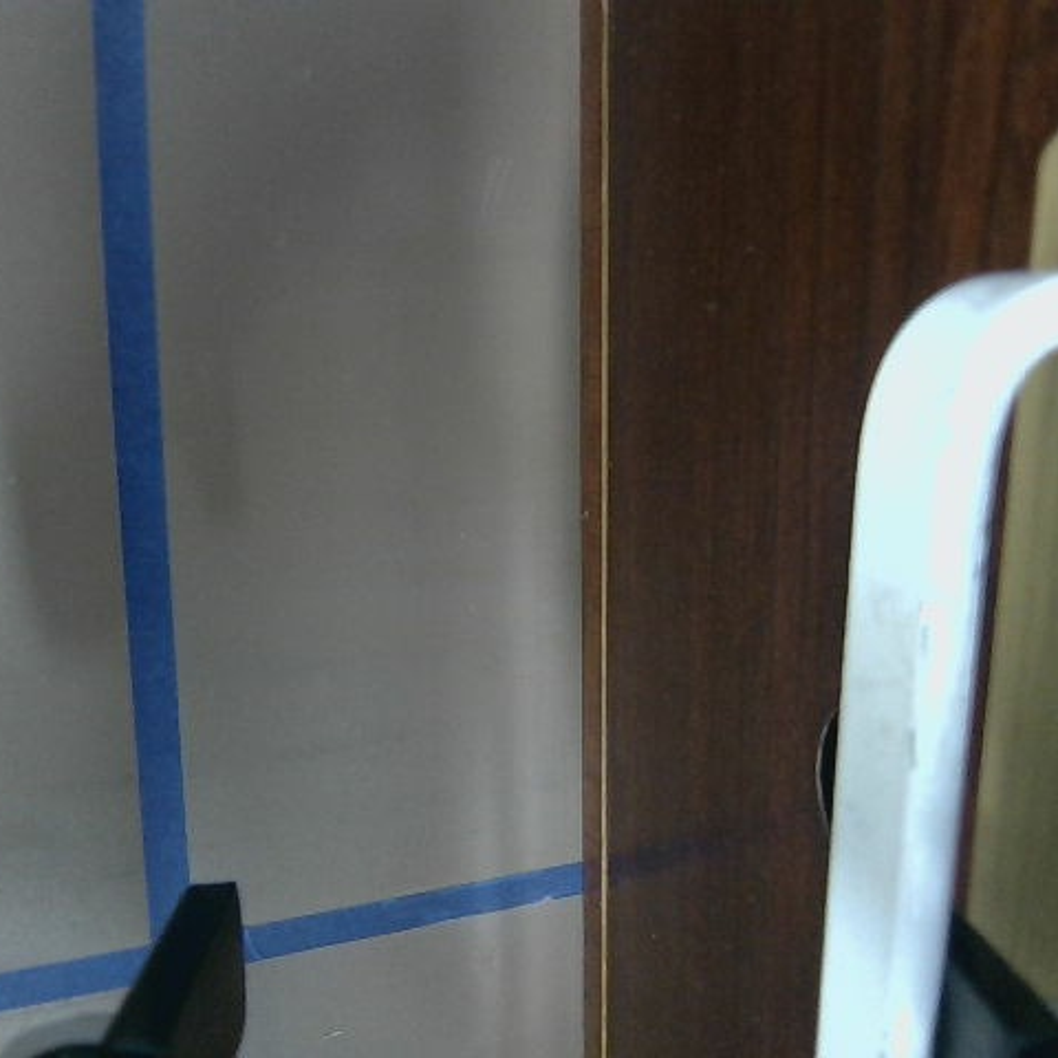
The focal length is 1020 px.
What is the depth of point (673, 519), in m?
0.226
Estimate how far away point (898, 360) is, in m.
0.131
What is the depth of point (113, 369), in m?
0.221
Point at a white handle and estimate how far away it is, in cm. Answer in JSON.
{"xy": [953, 373], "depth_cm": 12.0}
